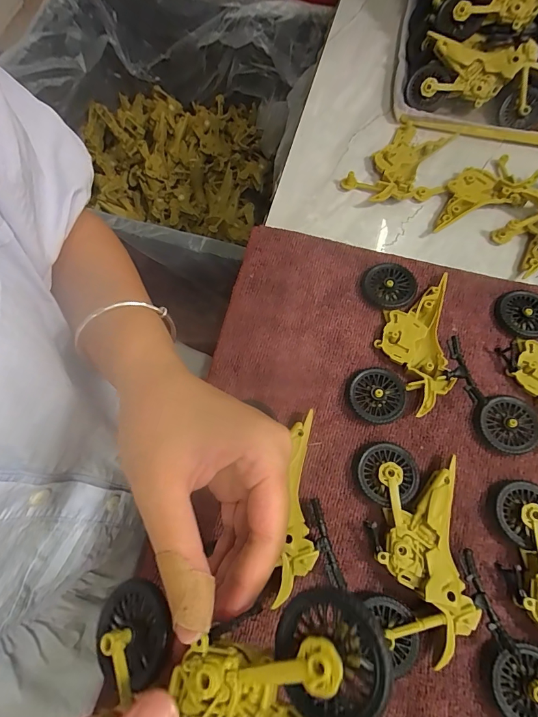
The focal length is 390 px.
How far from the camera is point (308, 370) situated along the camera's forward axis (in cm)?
26.9

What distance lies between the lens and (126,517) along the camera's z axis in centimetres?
31.4

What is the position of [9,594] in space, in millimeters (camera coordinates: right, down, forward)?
(-159, 144, 241)

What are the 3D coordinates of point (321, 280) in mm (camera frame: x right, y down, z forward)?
(39, -59, 291)

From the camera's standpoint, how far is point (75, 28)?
1.854 ft

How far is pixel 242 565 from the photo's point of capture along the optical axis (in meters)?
0.155

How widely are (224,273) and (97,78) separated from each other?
0.552 metres

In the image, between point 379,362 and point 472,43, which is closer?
point 379,362

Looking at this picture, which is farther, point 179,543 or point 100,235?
point 100,235

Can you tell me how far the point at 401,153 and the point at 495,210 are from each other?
0.091m

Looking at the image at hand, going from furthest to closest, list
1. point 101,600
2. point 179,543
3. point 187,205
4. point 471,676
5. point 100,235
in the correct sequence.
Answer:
point 187,205, point 101,600, point 100,235, point 471,676, point 179,543

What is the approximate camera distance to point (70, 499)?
0.271 m

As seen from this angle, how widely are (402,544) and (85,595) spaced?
0.806ft

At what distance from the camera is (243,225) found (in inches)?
25.99

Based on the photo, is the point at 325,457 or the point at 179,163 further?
the point at 179,163

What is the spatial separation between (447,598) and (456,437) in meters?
0.093

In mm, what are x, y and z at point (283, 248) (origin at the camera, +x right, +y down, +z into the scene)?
(11, -85, 298)

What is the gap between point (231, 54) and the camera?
619 mm

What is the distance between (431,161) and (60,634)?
1.586 ft

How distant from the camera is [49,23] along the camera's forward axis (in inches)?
21.55

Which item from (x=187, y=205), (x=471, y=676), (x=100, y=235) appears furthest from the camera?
(x=187, y=205)

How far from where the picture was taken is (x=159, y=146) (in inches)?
26.53

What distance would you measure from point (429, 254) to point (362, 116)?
15.5cm
